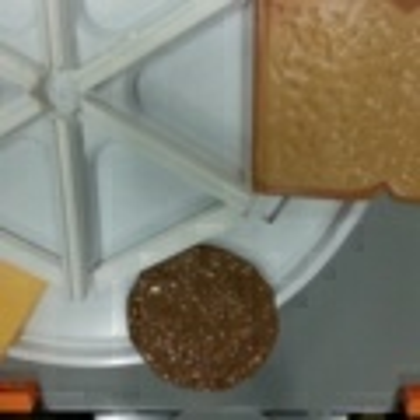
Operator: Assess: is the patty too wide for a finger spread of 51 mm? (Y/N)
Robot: Y
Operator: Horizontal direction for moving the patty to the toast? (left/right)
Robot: right
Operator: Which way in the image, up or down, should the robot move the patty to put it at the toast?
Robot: up
